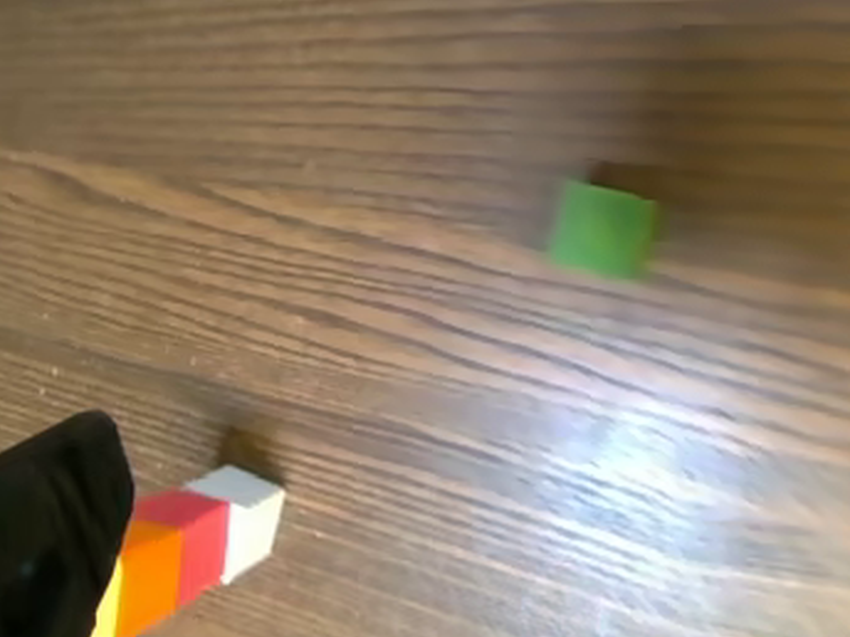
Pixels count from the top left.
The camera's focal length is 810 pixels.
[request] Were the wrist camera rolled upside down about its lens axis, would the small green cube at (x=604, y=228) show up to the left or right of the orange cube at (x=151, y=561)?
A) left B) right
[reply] A) left
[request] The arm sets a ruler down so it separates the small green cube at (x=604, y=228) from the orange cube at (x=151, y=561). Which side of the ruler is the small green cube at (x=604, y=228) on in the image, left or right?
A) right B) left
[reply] A) right
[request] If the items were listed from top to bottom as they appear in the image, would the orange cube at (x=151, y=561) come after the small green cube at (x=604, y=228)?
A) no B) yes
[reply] B) yes
